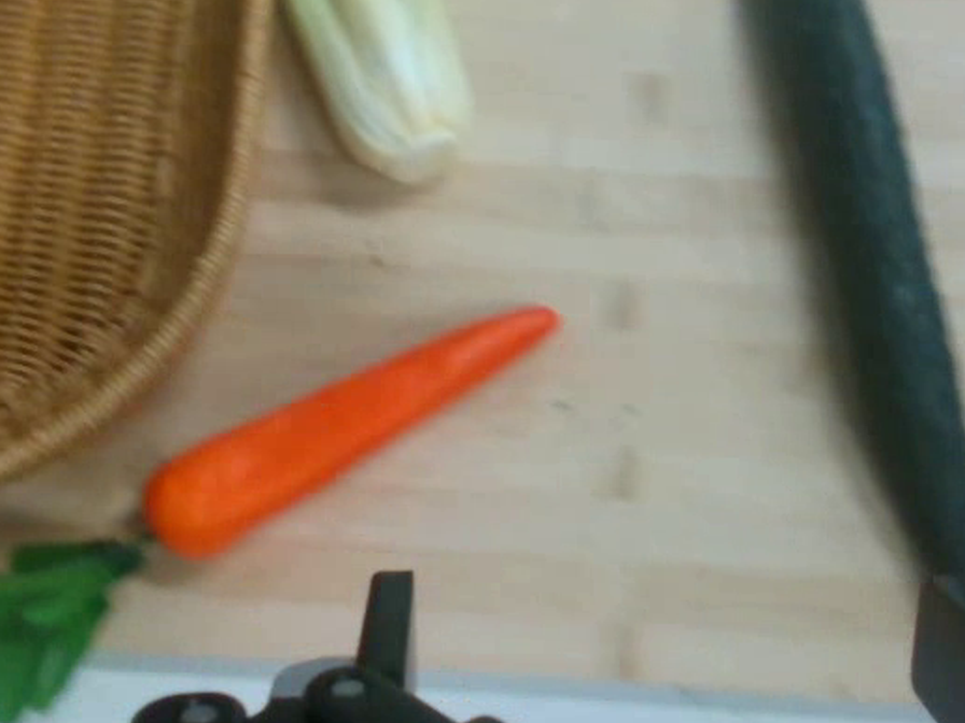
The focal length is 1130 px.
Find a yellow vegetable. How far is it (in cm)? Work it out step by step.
Position in the image: (368, 12)
Edge pixels: (318, 79), (451, 38)
Span in the image = √((451 − 318)² + (79 − 38)²) = 139 px
True span ≈ 5.7 cm
Distance = focal length × true span / span in the image = 1130 × 5.7 / 139 = 46.3 cm
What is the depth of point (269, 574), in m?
0.439
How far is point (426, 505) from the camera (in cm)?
44.7
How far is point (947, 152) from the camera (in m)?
0.488
